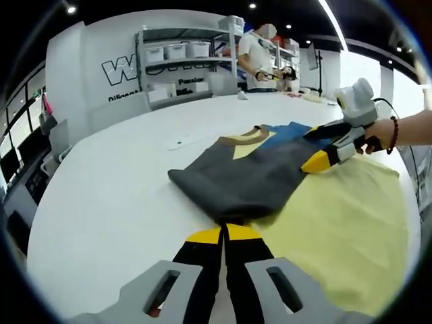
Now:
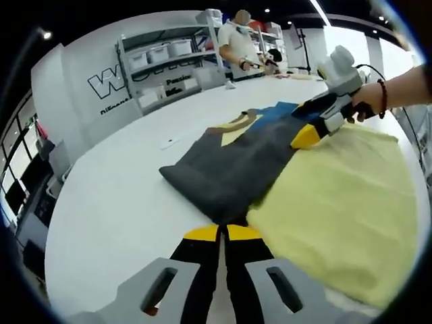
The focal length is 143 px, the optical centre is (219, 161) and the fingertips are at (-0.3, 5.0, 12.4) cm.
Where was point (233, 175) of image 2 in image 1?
[246, 191]
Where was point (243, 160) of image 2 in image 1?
[256, 177]
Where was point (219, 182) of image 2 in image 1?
[231, 195]
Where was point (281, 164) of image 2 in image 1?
[292, 186]
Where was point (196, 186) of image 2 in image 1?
[208, 198]
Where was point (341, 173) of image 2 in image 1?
[345, 202]
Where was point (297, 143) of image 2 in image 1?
[308, 167]
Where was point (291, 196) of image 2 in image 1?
[299, 219]
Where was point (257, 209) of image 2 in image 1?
[266, 229]
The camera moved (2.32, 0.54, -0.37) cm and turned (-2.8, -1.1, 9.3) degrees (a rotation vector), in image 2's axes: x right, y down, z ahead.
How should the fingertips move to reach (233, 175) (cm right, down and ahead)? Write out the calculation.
In image 1: (246, 191)
Lens distortion: small
Without the rotation = (246, 191) rotated by (2.8, 1.1, -9.3) degrees = (253, 179)
Parallax in x = 253 - 233 = 20 px
Pixels from centre = 253 - 219 = 34 px
Depth = (focal length × move right - pixels from centre × move ahead) / parallax = (143 × 2.32 - 34 × (-0.37)) / 20 = (331.76 - (-12.58)) / 20 = 344.34 / 20 = 17.2 cm
Right of the camera = (x - centre x) × depth / focal length = (233 - 219) × 17.2 / 143 = 1.7 cm
Down from the camera = (y - centre y) × depth / focal length = (175 - 161) × 17.2 / 143 = 1.7 cm
Offset = (right, down, depth) - fingertips = (1.7, 1.7, 17.2) - (-0.3, 5.0, 12.4) = (2.0, -3.3, 4.8) cm
Between the fingers? no
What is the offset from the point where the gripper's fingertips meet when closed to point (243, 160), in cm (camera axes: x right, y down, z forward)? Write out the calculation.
In image 1: (256, 177)
Lens distortion: too large to triangulate
Estimated depth ≈ 19.6 cm
Right of the camera = (x - centre x) × depth / focal length = (243 - 219) × 19.6 / 143 = 3.3 cm
Down from the camera = (y - centre y) × depth / focal length = (160 - 161) × 19.6 / 143 = -0.1 cm
Offset = (right, down, depth) - fingertips = (3.3, -0.1, 19.6) - (-0.3, 5.0, 12.4) = (3.6, -5.1, 7.2) cm
Between the fingers? no
